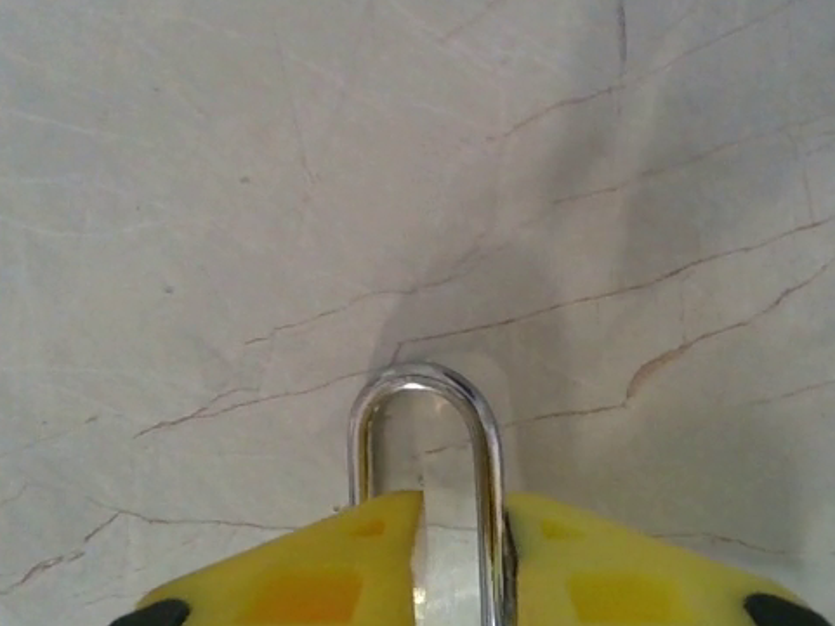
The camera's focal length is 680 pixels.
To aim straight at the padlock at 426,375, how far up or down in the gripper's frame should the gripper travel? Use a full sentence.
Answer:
To bring the jaws onto the padlock at 426,375 vertically in the wrist view, the gripper should travel 1.3 cm up.
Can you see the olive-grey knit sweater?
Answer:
No.
